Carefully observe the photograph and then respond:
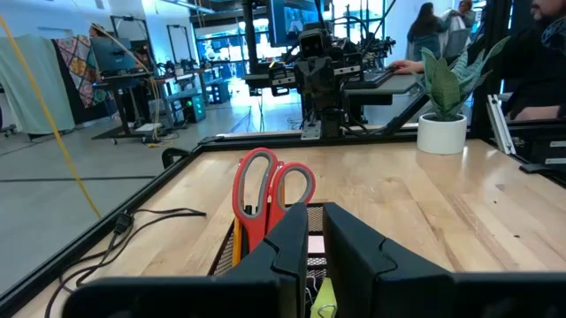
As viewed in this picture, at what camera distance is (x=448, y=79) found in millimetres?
549

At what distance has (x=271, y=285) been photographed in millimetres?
35

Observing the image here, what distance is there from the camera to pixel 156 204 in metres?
0.523

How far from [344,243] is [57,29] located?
19.918ft

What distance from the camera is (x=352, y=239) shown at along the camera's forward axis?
2.90 inches

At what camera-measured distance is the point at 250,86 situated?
1.372 metres

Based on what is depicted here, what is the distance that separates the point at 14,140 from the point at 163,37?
309.5 cm

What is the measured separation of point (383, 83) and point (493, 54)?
636mm

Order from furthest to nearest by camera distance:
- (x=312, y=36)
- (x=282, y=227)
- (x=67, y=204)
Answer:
(x=67, y=204), (x=312, y=36), (x=282, y=227)

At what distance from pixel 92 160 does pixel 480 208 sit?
396.5 cm

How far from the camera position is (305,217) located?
90 mm

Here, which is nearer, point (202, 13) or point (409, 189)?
point (409, 189)

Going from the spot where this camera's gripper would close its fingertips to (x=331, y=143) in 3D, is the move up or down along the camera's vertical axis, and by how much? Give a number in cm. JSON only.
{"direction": "up", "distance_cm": 6.6}

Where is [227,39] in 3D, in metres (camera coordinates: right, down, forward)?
(-0.928, -1.984, 4.606)

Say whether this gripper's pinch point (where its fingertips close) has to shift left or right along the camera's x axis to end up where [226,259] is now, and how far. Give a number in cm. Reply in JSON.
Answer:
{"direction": "left", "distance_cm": 8.4}

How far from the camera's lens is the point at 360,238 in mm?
74

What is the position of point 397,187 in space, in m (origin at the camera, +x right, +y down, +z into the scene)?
(0.195, 0.045, 0.496)

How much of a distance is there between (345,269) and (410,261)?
21 millimetres

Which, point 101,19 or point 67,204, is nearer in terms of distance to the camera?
point 67,204

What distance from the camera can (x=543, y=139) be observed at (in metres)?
0.656

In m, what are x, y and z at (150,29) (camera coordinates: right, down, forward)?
(-2.094, -2.066, 4.424)

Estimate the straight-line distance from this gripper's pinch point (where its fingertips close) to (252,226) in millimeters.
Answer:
143

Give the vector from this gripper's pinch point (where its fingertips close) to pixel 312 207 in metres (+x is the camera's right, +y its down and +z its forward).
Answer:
(0.034, 0.054, 0.354)

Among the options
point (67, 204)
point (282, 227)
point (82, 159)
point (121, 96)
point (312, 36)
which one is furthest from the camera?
point (121, 96)

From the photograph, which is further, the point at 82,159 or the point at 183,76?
the point at 183,76

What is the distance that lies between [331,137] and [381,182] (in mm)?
254

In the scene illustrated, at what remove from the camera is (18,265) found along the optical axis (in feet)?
5.541
